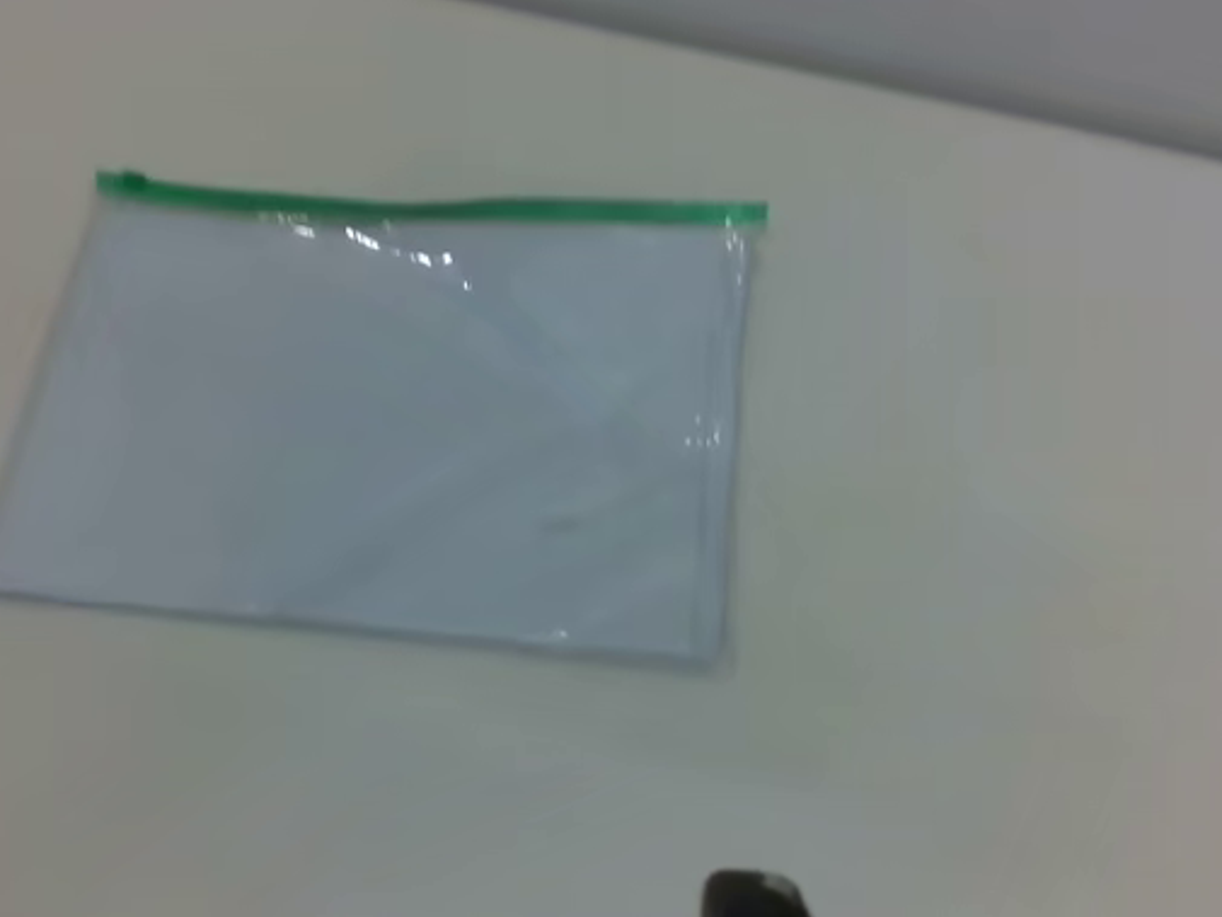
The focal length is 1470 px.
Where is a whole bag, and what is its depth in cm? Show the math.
Position in the image: (383, 414)
Edges: (41, 367), (736, 437)
Span in pixels = √((736 - 41)² + (437 - 367)²) = 699 px
Physical span ≈ 31.7 cm
Distance = focal length · physical span / span in pixels = 1470 · 31.7 / 699 = 66.7 cm
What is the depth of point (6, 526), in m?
0.63
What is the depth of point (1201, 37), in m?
0.70
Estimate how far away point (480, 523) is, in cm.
63.2
